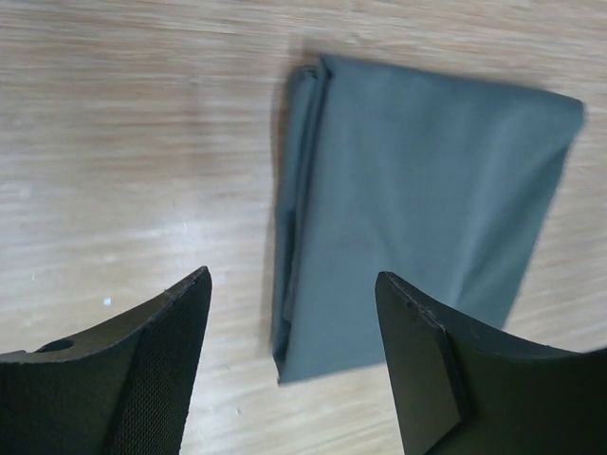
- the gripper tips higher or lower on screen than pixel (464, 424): higher
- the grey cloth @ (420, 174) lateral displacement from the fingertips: right: 0.077 metres
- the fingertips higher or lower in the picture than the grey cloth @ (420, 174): lower
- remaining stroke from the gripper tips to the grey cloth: 0.093 metres
